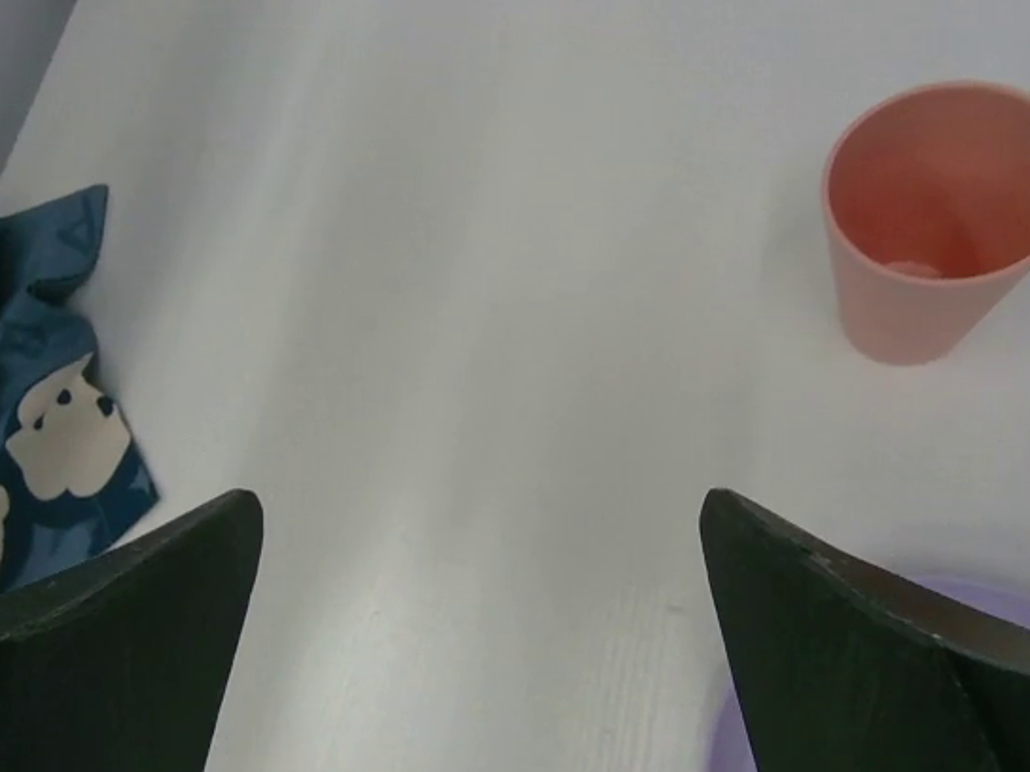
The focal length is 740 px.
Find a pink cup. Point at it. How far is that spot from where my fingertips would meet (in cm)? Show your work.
Where the fingertips would meet: pixel (479, 498), depth ~ 14.9 cm
Pink cup: pixel (955, 184), depth ~ 32.6 cm
Ahead = object depth - fingertip depth = 32.6 - 14.9 = 17.7 cm
Right of the fingertips ~ 20.7 cm
Down from the fingertips ~ -11.5 cm
Distance = sqrt(ahead**2 + right**2 + down**2) = sqrt(17.7**2 + 20.7**2 + (-11.5)**2) = 29.6 cm
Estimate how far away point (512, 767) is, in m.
0.39
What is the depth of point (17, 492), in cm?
58.1
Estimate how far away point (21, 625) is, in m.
0.08
